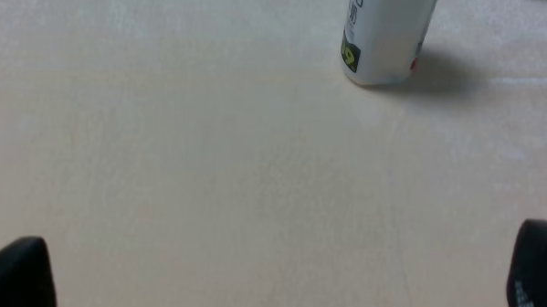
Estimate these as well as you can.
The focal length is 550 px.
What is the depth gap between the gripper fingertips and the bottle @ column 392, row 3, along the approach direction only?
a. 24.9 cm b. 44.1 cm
a

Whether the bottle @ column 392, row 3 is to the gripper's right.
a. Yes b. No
a

